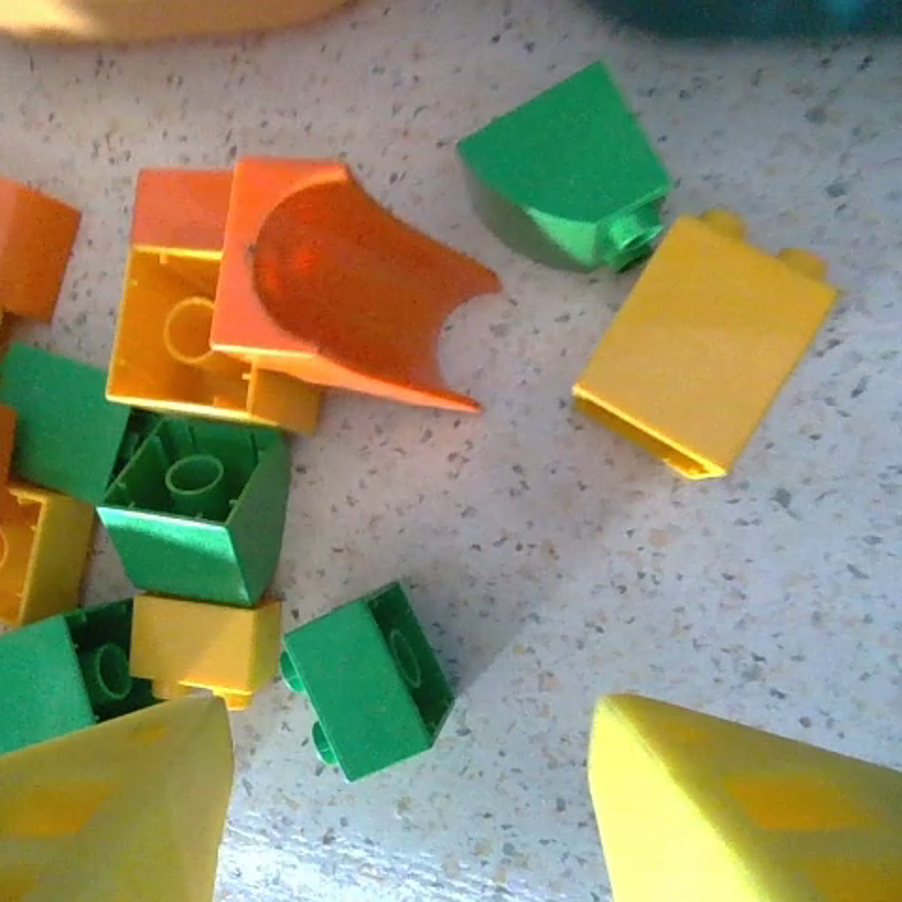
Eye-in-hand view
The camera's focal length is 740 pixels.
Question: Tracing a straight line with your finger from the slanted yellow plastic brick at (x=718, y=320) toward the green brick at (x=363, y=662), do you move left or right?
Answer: left

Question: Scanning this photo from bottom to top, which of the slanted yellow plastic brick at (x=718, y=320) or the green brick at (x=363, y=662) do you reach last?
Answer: the slanted yellow plastic brick

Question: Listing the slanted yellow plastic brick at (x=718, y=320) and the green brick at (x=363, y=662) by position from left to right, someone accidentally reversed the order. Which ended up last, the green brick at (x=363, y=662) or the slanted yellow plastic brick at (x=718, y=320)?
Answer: the green brick

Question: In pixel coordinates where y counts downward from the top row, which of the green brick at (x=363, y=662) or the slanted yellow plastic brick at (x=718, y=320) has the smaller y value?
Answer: the slanted yellow plastic brick

